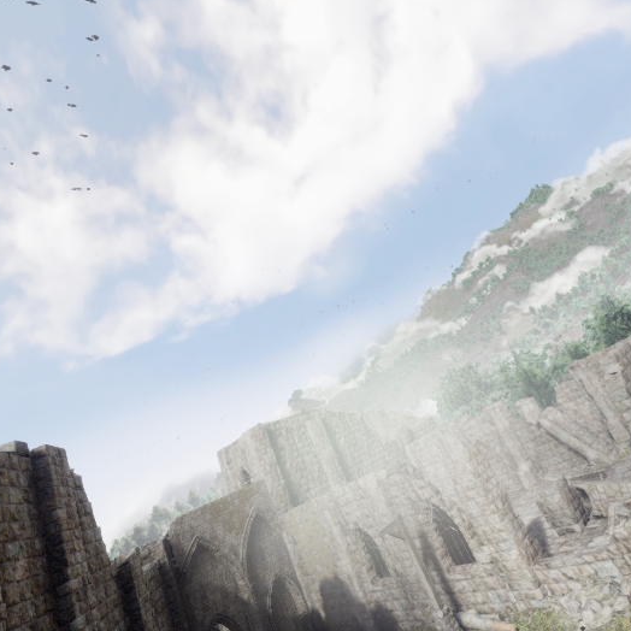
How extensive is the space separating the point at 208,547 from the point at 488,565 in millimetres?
14950

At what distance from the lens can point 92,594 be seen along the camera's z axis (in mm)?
12544

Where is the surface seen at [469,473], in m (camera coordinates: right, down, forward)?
(6.27, 6.44, 15.40)

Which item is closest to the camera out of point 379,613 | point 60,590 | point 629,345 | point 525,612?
point 60,590

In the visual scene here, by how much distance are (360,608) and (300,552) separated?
5245 millimetres

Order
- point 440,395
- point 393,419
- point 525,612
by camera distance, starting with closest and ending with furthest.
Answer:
point 525,612 < point 393,419 < point 440,395

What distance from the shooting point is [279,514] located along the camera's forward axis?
1020 inches

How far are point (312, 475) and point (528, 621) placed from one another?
17392 millimetres

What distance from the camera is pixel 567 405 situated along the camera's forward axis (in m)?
29.5

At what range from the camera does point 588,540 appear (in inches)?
627

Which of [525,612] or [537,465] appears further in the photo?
[537,465]

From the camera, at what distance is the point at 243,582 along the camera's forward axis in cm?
2244

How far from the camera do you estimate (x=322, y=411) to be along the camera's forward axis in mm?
32543

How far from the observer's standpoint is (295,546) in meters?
25.1

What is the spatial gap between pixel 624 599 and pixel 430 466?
23009 millimetres

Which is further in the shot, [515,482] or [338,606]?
[515,482]

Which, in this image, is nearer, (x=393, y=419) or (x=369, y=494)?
(x=369, y=494)

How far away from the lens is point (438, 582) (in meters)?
17.2

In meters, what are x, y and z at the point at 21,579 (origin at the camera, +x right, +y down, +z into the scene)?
(-7.40, 6.71, 10.37)

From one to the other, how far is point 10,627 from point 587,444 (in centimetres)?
2886

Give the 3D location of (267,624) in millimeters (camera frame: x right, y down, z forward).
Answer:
(-2556, 17382, 22259)

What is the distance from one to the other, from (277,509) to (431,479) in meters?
15.0

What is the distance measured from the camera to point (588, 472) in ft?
78.1
